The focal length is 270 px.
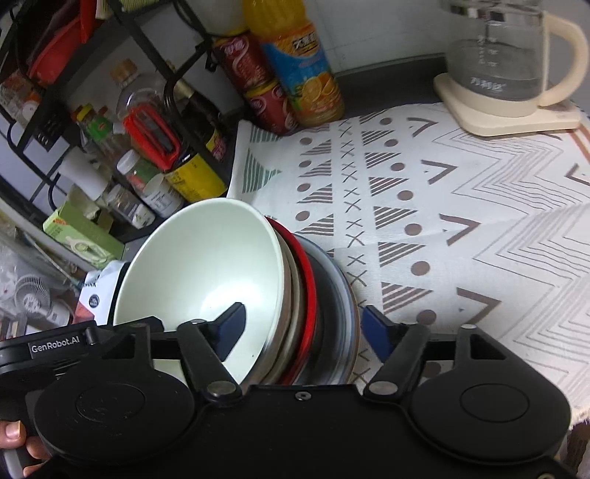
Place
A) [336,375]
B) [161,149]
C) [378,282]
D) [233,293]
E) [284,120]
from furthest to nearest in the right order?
[284,120] → [161,149] → [378,282] → [233,293] → [336,375]

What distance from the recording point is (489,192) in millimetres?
240

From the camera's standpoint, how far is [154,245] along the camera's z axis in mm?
199

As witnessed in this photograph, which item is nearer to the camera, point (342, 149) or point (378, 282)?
point (378, 282)

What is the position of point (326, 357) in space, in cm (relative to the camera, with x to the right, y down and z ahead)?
(1.6, 8.0, 18.0)

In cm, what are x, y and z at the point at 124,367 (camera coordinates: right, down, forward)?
(-4.7, 3.3, 5.5)

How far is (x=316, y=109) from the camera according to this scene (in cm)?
37.2

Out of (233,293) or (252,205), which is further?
(252,205)

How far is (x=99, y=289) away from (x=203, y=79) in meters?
0.402

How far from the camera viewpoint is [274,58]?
1.005 ft

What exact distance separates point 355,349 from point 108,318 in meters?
0.403

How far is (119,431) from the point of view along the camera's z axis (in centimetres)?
3.5

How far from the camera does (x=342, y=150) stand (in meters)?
0.356

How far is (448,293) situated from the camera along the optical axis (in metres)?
0.214

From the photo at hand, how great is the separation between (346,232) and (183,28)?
404 millimetres

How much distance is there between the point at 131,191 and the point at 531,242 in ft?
1.914

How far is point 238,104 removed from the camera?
43.2 centimetres

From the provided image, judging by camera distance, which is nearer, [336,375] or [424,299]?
[336,375]

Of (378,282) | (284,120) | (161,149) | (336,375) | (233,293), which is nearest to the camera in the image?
(336,375)

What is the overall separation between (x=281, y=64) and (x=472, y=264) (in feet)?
1.089

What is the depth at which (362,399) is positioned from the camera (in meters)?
0.054

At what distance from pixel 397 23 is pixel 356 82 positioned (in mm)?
131

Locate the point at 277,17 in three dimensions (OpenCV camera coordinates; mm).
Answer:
(-32, -280, 255)
